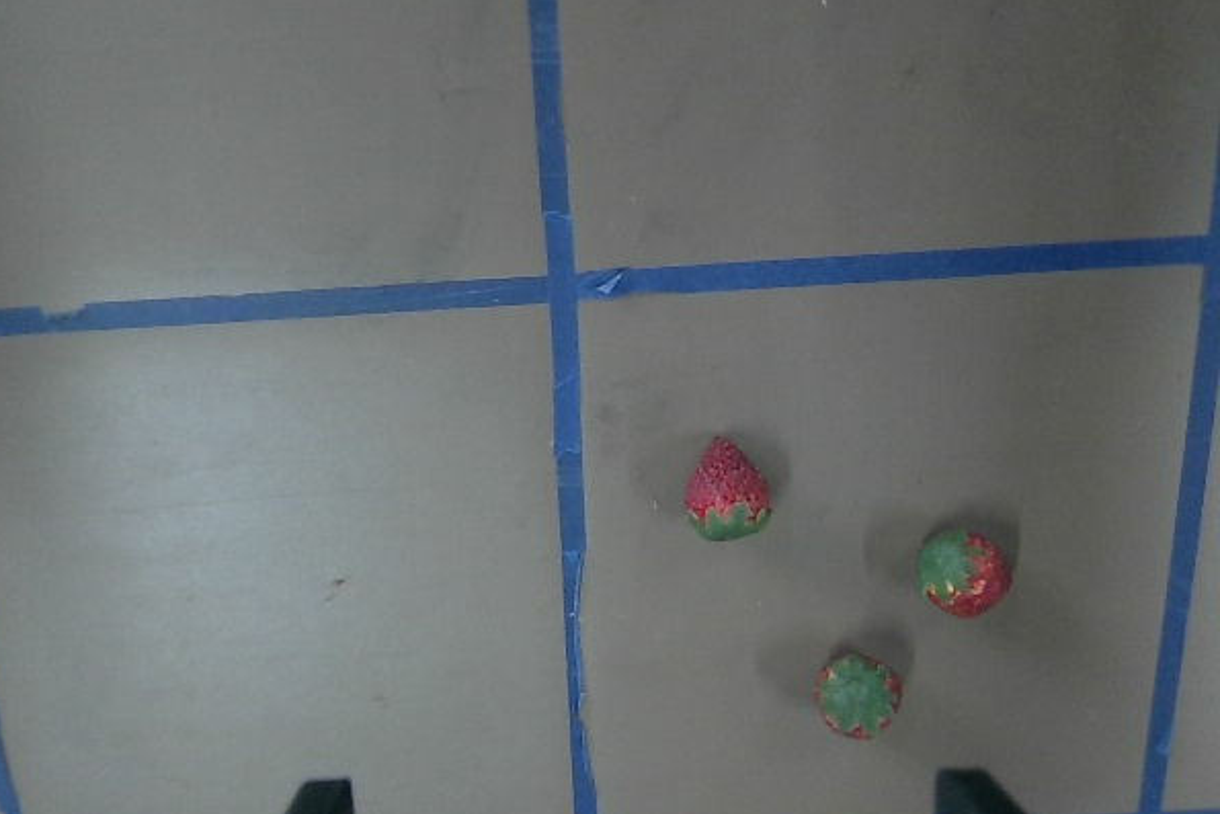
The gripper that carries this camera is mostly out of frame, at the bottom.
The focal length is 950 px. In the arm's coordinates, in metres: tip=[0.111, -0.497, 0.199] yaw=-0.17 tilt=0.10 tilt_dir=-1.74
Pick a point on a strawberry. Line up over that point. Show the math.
Strawberry: pixel (724, 497)
Spot straight below the gripper: (603, 498)
Error right in the picture ≈ 0.043 m
Error up in the picture ≈ 0.006 m
Picture right, in the arm's axes = (cos(yaw), sin(yaw)) = (cos(-0.17), sin(-0.17)) = (0.986, -0.169)
Picture up, in the arm's axes = (-sin(yaw), cos(yaw)) = (0.169, 0.986)
Move = error right × picture right + error up × picture up = 0.043 × (0.986, -0.169) + 0.006 × (0.169, 0.986) = (0.043, -0.001) m
New position = tip + move = (0.111, -0.497) + (0.043, -0.001) = (0.154, -0.498) m
Length of the move = √(0.043² + (-0.001)²) = 0.043 m
Lined up before the move (within 0.02 m)? 0.043 ≥ 0.02, so no
